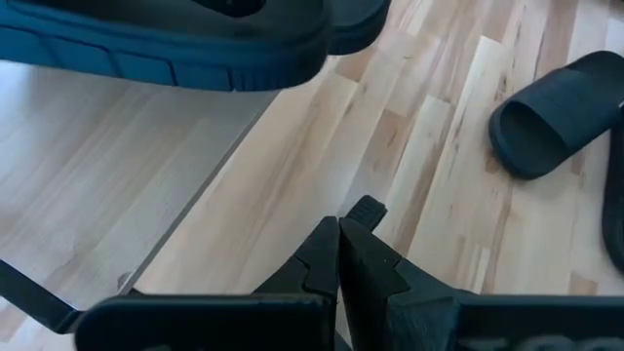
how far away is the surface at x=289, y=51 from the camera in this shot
13.7 cm
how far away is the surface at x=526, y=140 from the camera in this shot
38.0 cm
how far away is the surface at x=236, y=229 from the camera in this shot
33.4 cm
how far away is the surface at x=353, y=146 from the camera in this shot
38.2 cm
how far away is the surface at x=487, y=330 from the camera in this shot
3.6 cm
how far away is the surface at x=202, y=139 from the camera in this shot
21.5 cm
